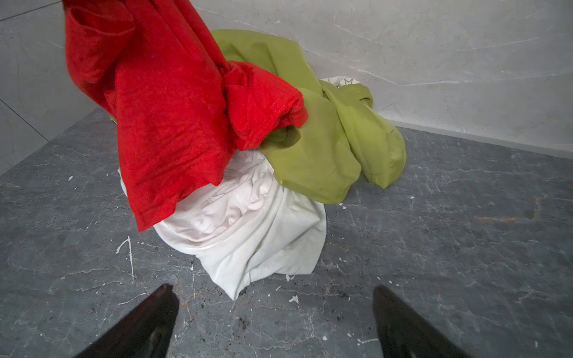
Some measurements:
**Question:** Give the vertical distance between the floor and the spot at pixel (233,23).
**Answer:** about 0.133 metres

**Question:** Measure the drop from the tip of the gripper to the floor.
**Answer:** about 0.168 metres

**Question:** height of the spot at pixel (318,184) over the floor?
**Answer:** about 0.071 metres

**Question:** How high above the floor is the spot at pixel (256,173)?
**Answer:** about 0.056 metres

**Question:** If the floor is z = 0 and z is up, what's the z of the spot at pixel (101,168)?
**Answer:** about 0.000 metres

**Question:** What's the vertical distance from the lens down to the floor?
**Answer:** about 0.273 metres

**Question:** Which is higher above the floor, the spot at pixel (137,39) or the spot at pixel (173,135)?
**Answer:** the spot at pixel (137,39)

